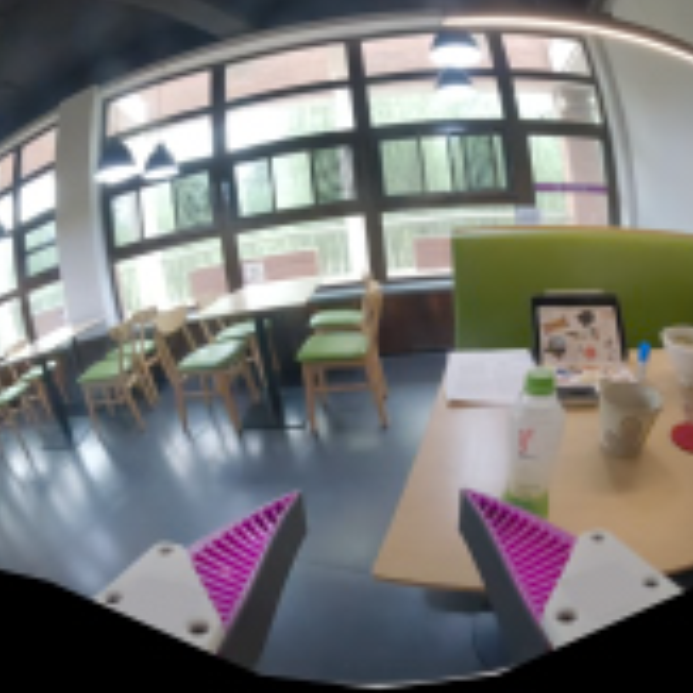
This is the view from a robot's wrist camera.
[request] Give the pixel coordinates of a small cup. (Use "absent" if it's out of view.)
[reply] (x=622, y=418)
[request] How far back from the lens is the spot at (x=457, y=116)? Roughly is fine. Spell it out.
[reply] nine feet
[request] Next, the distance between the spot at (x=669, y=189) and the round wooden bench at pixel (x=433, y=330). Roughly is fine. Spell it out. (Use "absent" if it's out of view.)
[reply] absent
